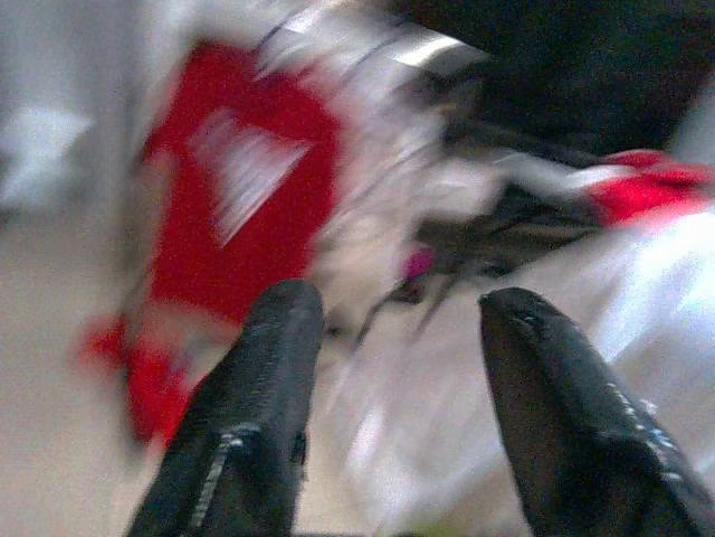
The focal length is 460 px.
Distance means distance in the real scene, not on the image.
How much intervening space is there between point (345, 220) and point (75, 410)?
672 millimetres

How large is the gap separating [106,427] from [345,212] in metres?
0.651

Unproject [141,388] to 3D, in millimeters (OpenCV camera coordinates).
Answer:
(-454, 251, 933)

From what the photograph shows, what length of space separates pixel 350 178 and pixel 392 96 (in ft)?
0.606

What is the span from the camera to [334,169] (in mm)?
860

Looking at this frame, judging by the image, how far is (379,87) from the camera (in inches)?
35.77

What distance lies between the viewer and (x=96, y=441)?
0.872 metres

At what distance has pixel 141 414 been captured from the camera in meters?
0.911

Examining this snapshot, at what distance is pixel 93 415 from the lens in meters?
0.907

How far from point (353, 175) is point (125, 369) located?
0.651 meters

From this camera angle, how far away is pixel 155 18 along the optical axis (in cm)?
96.5

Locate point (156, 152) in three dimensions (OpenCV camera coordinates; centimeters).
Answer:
(-40.7, -23.0, 90.2)

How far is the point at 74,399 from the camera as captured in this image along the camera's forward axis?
92.0cm

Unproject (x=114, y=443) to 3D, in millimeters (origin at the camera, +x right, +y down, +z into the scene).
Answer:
(-481, 344, 878)

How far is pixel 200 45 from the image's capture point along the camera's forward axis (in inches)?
32.98

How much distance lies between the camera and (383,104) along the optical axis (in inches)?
36.27
